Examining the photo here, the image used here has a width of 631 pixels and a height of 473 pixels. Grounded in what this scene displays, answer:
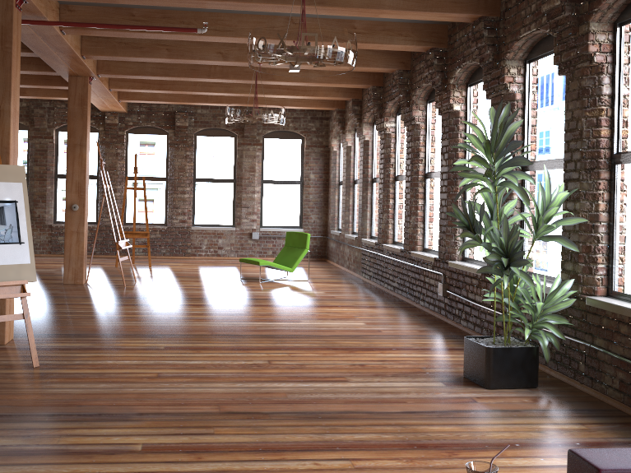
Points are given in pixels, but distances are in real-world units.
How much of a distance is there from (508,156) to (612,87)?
940 millimetres

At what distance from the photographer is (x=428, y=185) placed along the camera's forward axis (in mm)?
9684

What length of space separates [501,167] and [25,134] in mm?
12494

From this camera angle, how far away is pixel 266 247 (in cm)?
1595

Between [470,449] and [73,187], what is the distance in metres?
8.05

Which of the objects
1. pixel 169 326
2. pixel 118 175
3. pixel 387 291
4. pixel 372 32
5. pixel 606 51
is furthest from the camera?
pixel 118 175

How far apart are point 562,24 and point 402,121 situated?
4.70 m

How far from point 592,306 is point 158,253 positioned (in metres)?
11.5

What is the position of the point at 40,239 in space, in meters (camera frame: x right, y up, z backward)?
(-5.81, -0.07, -15.16)

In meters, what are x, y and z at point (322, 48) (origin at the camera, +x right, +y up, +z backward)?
(0.05, 1.28, -4.92)

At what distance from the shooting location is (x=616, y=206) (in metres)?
5.40

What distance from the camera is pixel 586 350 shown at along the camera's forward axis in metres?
5.47

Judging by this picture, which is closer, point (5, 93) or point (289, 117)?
point (5, 93)

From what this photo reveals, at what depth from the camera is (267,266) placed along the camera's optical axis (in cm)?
1173

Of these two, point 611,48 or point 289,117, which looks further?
point 289,117

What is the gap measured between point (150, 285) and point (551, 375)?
6586mm

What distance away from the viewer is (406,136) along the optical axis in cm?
1011

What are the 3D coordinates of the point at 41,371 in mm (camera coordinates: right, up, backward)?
(-2067, -1018, -5464)

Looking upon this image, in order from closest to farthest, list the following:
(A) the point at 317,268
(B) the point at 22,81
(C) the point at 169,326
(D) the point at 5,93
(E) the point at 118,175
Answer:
(D) the point at 5,93, (C) the point at 169,326, (B) the point at 22,81, (A) the point at 317,268, (E) the point at 118,175

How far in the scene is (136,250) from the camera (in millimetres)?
15492

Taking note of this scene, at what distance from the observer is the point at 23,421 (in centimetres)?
427

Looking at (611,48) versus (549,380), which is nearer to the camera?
(611,48)

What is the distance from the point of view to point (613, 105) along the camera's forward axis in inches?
213
